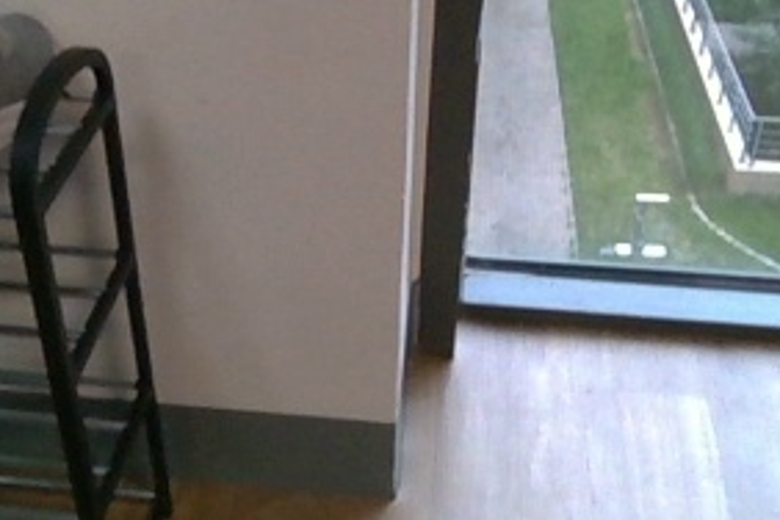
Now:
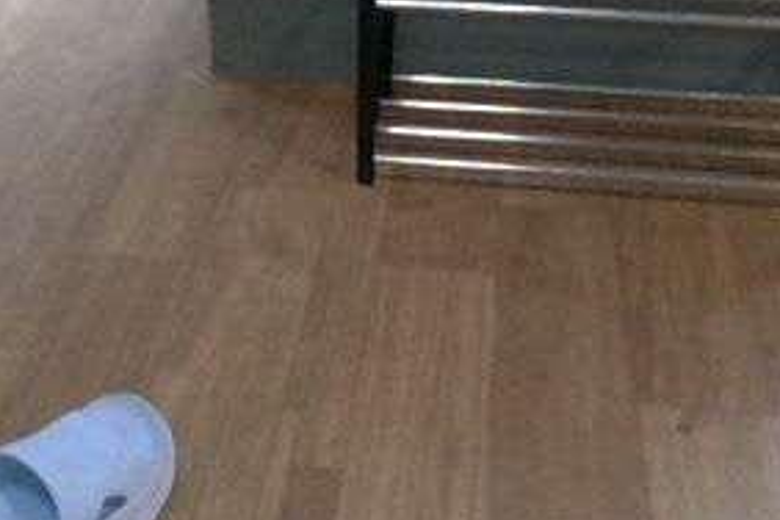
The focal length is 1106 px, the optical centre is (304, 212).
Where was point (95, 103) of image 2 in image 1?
hidden
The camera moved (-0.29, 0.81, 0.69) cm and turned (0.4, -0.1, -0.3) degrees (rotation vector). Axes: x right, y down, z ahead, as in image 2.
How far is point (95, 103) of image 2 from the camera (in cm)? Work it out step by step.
Match in image 1: hidden, so can't triangulate
Estimated depth ≈ 120.5 cm
